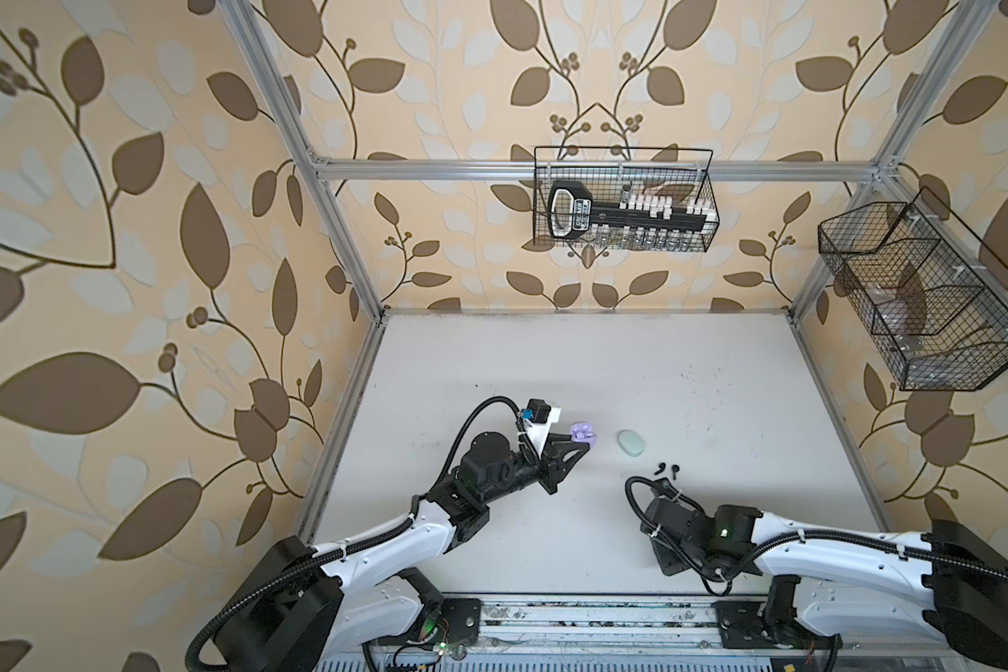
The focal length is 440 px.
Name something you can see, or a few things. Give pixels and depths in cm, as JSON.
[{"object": "black tool in basket", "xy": [573, 210], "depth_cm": 84.8}]
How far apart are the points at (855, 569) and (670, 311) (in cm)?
83.8
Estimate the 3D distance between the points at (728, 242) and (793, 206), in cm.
15.6
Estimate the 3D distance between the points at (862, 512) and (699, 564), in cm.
48.3
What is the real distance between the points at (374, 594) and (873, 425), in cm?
102.7
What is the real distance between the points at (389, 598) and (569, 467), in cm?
32.0
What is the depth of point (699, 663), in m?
0.719
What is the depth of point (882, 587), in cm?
46.6
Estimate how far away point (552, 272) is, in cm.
115.6
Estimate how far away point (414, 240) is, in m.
1.095
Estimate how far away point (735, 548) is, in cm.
56.5
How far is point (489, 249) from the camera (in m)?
1.103
